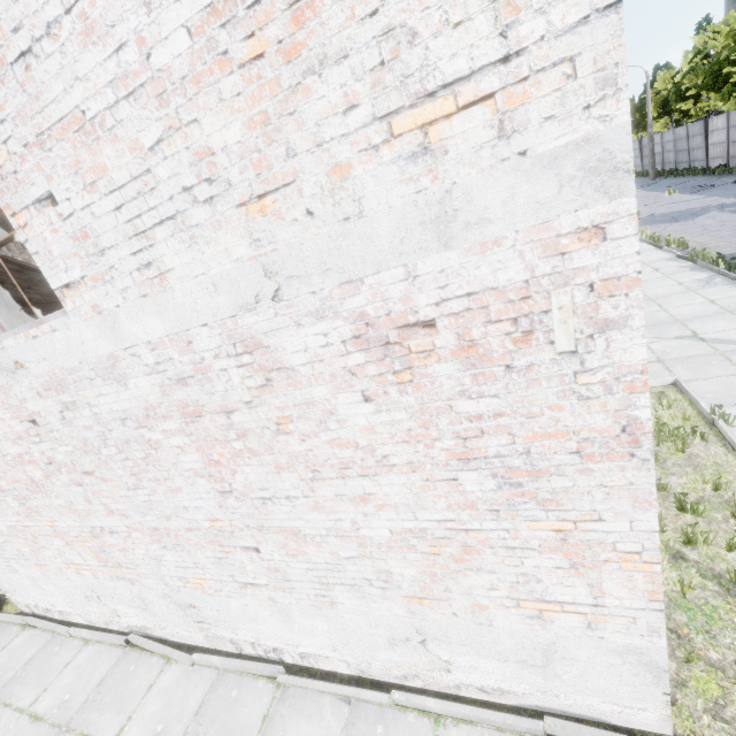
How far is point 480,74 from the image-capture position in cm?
162

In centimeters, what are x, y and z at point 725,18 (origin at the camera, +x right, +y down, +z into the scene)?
(3093, -3023, 3188)

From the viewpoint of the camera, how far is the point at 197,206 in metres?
2.31

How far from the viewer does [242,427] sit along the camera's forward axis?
3.08m

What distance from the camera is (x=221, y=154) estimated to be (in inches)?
83.7

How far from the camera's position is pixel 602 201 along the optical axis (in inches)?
66.4

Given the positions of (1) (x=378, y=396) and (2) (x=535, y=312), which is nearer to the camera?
(2) (x=535, y=312)

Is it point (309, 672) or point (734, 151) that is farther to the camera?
point (734, 151)

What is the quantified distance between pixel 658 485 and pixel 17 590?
11.1m

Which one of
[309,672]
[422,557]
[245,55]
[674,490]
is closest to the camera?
[245,55]

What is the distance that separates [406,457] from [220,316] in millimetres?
1684

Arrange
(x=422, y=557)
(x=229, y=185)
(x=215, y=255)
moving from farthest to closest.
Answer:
(x=422, y=557), (x=215, y=255), (x=229, y=185)

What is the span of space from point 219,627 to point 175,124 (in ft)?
18.6

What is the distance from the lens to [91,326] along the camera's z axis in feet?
10.2

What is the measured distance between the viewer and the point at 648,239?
16547 millimetres

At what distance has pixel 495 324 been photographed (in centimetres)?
208

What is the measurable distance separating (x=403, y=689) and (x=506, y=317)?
435 centimetres

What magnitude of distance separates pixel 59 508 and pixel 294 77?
5764 millimetres

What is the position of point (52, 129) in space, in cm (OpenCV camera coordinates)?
(-205, -155, 239)

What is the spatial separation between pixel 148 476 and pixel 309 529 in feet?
6.02

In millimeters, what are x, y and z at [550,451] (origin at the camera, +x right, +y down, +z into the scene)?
(1147, 525, 2316)

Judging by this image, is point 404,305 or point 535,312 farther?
point 404,305

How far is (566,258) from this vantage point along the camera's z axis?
1.83 metres
